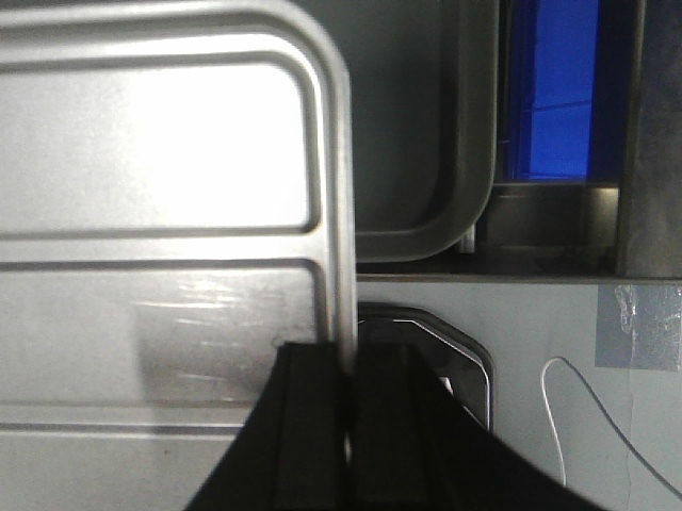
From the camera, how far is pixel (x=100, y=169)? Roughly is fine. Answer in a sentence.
Along the camera's viewing axis, pixel (x=100, y=169) is 0.12 meters out.
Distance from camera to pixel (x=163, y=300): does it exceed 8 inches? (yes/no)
no
